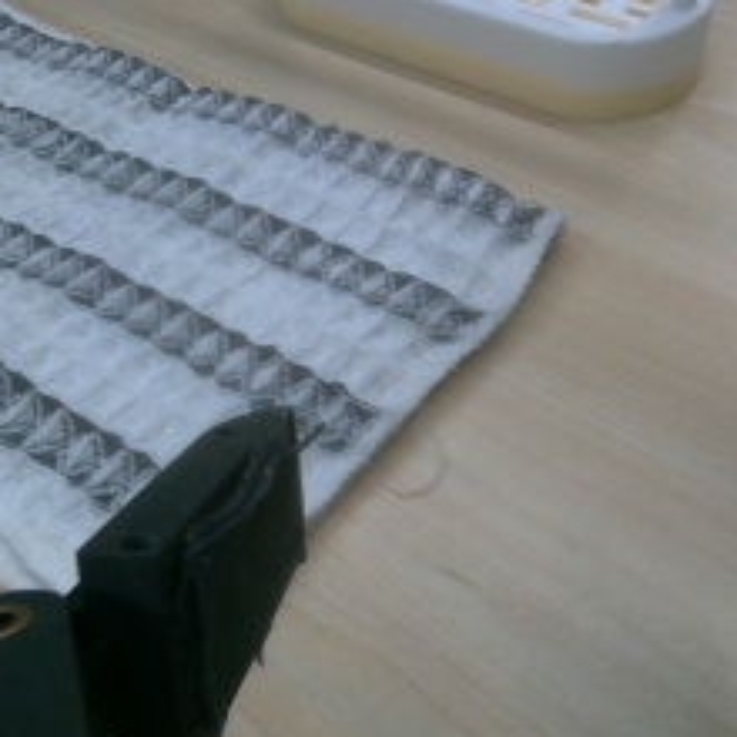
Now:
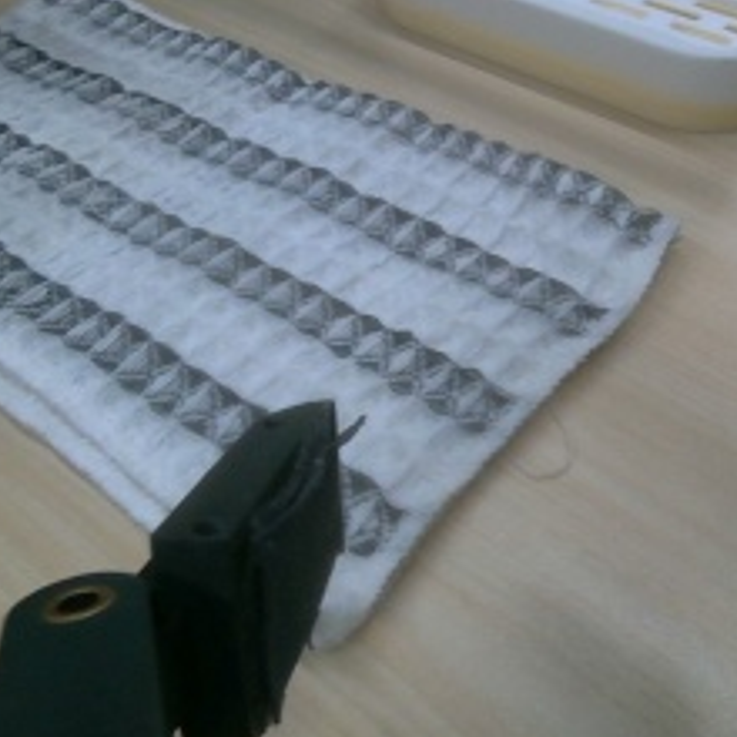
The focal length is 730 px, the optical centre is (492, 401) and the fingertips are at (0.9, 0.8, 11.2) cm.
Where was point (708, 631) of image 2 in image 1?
[576, 655]
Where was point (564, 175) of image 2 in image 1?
[443, 173]
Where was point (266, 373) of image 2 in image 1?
[123, 397]
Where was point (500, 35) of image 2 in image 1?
[392, 30]
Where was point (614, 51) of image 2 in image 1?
[505, 42]
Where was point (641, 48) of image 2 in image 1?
[536, 37]
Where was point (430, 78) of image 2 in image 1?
[322, 79]
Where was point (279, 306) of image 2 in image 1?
[143, 326]
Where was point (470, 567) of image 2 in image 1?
[329, 594]
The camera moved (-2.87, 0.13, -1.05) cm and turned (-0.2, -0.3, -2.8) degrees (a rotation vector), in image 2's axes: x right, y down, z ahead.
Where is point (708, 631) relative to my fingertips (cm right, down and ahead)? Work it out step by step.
Same point in image 1: (576, 655)
Lens distortion: small
Corrected for the turn = (576, 655) rotated by (0.2, 0.3, 2.8) degrees = (567, 656)
Parallax in x = 567 - 708 = -141 px
Pixels from centre = 567 - 492 = 75 px
Depth = (focal length · move right - pixels from centre · move ahead) / parallax = (730 · (-2.87) - 75 · (-1.05)) / (-141) = (-2095.1 - (-78.75)) / (-141) = -2016.35 / (-141) = 14.3 cm
Right of the camera = (x - centre x) · depth / focal length = (708 - 492) · 14.3 / 730 = 4.2 cm
Down from the camera = (y - centre y) · depth / focal length = (631 - 401) · 14.3 / 730 = 4.5 cm
From the fingertips = (right, down, depth) - fingertips = (4.2, 4.5, 14.3) - (0.9, 0.8, 11.2) = (3.3, 3.7, 3.1) cm
Between the fingers? no
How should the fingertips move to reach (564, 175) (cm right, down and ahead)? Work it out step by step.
Same point in image 1: (443, 173)
Lens distortion: small
Corrected for the turn = (443, 173) rotated by (0.2, 0.3, 2.8) degrees = (458, 168)
Parallax in x = 458 - 564 = -106 px
Pixels from centre = 458 - 492 = -34 px
Depth = (focal length · move right - pixels from centre · move ahead) / parallax = (730 · (-2.87) - (-34) · (-1.05)) / (-106) = (-2095.1 - 35.7) / (-106) = -2130.8 / (-106) = 20.1 cm
Right of the camera = (x - centre x) · depth / focal length = (564 - 492) · 20.1 / 730 = 2.0 cm
Down from the camera = (y - centre y) · depth / focal length = (175 - 401) · 20.1 / 730 = -6.2 cm
From the fingertips = (right, down, depth) - fingertips = (2.0, -6.2, 20.1) - (0.9, 0.8, 11.2) = (1.1, -7.0, 8.9) cm
Between the fingers? no
